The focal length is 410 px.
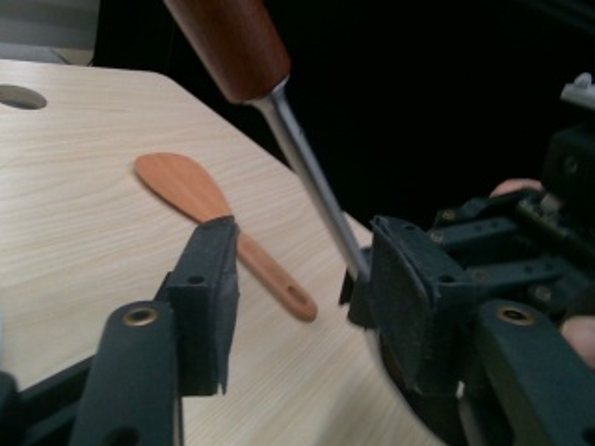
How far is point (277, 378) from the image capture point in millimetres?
260

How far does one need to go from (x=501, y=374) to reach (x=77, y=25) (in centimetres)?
185.4

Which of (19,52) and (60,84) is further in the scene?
(19,52)

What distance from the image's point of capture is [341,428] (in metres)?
0.253

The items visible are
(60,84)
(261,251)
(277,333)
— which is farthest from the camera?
(60,84)

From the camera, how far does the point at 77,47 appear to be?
5.046 ft

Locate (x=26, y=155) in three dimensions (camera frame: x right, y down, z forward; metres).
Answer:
(-0.223, -0.056, 0.315)

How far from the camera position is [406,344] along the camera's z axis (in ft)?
0.277

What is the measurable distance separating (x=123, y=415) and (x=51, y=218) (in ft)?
0.899

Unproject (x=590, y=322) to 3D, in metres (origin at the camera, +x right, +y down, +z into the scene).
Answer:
(0.106, 0.036, 0.154)

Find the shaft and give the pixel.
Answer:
(318, 186)

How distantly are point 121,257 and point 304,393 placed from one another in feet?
0.510

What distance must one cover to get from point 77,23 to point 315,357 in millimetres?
1712

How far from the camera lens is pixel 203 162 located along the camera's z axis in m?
0.442

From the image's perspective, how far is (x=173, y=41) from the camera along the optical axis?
1.294 m

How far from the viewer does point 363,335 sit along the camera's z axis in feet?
1.090

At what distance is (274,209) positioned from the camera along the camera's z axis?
0.432 m

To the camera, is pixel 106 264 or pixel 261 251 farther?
pixel 261 251
